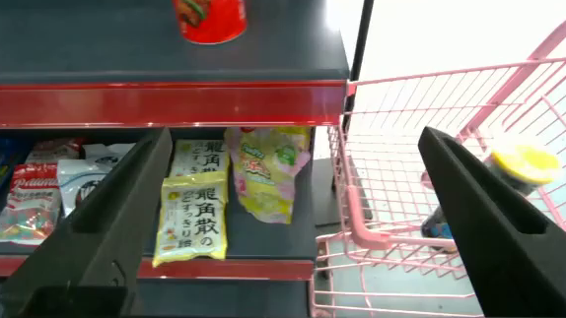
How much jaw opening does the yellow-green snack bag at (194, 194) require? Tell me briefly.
116 millimetres
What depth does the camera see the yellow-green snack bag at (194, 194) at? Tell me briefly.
Depth: 610 millimetres.
